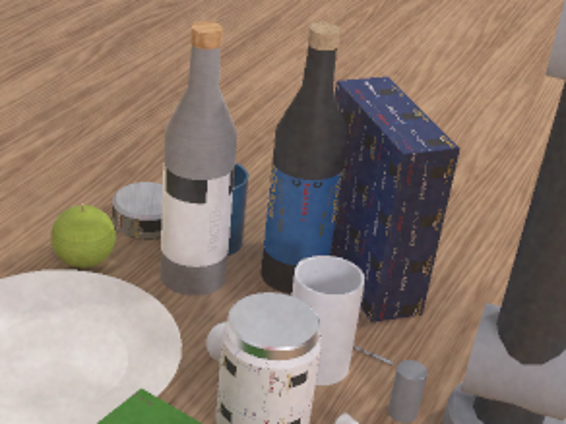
Looking through the camera, the spot at (386,86) is about 113 cm away.
The distance from the camera to the spot at (97,212) is 113 cm.
The direct distance between the bottle near (305,167) and the plate near (51,351) works out to 32 cm.
